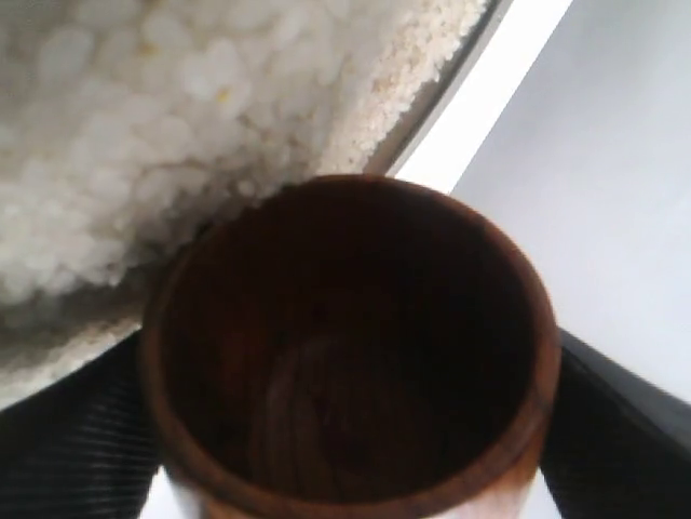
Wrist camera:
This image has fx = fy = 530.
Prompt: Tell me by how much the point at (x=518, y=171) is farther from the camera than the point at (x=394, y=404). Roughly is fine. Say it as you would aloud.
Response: Twenty-eight centimetres.

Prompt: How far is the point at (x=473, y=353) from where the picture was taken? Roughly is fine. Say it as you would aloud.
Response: Twelve centimetres.

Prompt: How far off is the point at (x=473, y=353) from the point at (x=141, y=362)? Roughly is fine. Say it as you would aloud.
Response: Seven centimetres.

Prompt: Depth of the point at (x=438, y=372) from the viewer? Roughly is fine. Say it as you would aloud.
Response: Thirteen centimetres.

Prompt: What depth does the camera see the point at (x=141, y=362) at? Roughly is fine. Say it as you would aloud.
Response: Nine centimetres.

